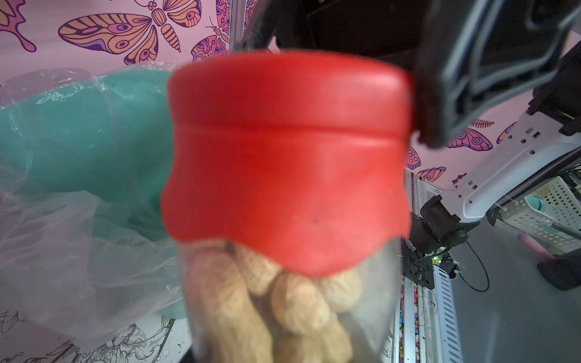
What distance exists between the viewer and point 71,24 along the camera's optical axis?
36.4cm

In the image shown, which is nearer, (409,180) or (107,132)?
(107,132)

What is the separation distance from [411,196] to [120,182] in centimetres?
73.3

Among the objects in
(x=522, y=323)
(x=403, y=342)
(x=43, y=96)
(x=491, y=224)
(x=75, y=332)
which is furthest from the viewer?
(x=491, y=224)

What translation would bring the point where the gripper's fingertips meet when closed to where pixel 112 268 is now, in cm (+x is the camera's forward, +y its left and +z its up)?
(1.9, 9.4, 0.3)

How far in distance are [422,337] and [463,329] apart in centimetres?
10.6

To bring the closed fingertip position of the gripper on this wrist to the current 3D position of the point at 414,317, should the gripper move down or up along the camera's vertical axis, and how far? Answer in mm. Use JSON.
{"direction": "down", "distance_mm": 208}

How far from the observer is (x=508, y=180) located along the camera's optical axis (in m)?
0.328

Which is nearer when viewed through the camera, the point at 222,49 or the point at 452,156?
the point at 452,156

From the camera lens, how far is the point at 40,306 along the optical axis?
101 mm

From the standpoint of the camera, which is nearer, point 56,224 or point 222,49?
point 56,224

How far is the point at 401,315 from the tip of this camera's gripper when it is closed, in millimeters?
434

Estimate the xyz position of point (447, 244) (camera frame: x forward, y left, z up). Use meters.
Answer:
(0.425, -0.348, -0.131)

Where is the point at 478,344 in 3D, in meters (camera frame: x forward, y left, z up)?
(0.397, -0.386, -0.303)

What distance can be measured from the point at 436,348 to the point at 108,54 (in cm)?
84.8

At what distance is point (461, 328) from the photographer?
0.409 m

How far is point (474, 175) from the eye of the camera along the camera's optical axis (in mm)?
370

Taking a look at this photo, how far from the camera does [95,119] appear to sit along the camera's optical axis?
23.6 centimetres

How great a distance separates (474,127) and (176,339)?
2.776 feet

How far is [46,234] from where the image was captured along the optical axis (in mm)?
111

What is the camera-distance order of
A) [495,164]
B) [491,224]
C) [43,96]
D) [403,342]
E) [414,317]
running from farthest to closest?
1. [491,224]
2. [414,317]
3. [403,342]
4. [495,164]
5. [43,96]

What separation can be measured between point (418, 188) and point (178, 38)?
0.847 m

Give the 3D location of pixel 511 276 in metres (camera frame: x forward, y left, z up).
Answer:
(0.527, -0.596, -0.239)

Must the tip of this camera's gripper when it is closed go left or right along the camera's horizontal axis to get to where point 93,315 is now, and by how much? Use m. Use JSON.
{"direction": "left", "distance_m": 0.104}

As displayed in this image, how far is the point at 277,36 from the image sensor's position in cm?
9.2

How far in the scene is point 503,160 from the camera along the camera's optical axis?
330 millimetres

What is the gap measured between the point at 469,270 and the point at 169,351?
667mm
